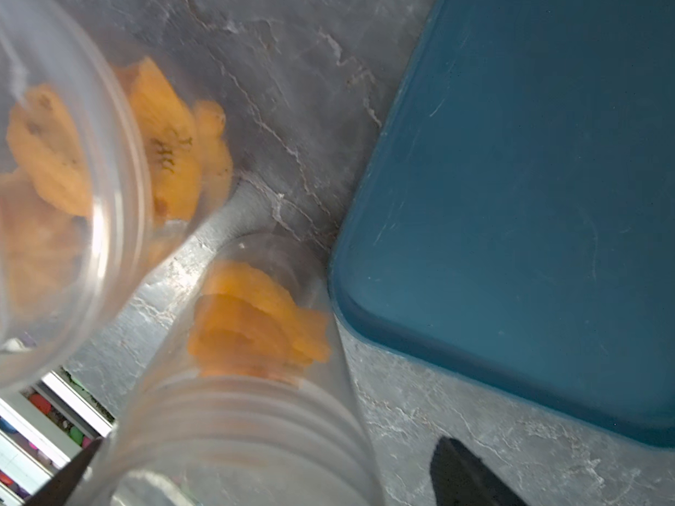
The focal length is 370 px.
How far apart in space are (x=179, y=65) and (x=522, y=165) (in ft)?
0.504

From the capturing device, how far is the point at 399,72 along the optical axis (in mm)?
162

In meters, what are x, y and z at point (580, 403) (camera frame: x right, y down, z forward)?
(0.125, 0.075, 0.221)

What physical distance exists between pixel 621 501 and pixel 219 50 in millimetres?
320

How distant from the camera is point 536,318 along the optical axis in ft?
0.664

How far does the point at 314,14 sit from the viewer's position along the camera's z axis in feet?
0.494

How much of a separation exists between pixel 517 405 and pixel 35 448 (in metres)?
0.279

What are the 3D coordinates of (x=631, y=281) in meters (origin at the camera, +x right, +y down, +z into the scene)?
(0.136, 0.013, 0.204)

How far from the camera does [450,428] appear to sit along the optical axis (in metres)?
0.219

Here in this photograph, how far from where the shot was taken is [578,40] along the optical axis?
0.552ft

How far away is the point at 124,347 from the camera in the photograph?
17.7 cm

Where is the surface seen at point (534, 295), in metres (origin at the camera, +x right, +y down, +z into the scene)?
(0.092, 0.019, 0.198)

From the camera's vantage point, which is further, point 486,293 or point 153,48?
point 486,293

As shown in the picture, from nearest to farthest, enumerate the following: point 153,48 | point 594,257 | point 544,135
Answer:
point 153,48 → point 544,135 → point 594,257

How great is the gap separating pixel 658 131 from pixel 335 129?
13.7 centimetres

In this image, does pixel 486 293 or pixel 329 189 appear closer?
pixel 329 189

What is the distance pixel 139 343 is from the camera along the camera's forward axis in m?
0.178

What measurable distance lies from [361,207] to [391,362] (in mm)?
81

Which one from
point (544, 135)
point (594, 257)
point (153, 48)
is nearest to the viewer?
point (153, 48)

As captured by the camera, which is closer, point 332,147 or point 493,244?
point 332,147

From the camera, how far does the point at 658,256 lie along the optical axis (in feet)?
0.663

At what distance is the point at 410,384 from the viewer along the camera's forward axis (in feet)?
0.679

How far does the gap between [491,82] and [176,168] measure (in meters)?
0.133
